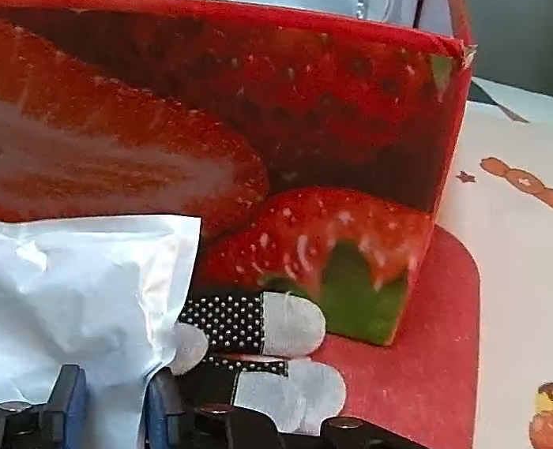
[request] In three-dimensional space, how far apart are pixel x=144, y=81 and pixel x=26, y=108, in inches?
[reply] approx. 2.2 inches
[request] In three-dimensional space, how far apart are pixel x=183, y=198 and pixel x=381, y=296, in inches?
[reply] approx. 3.3 inches
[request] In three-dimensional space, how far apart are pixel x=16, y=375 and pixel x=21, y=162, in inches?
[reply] approx. 4.6 inches
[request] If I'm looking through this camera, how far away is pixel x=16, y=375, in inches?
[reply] approx. 5.5 inches
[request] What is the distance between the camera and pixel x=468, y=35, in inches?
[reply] approx. 6.7 inches
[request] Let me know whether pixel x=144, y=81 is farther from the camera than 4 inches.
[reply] yes
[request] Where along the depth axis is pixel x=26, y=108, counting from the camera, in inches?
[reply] approx. 8.3 inches
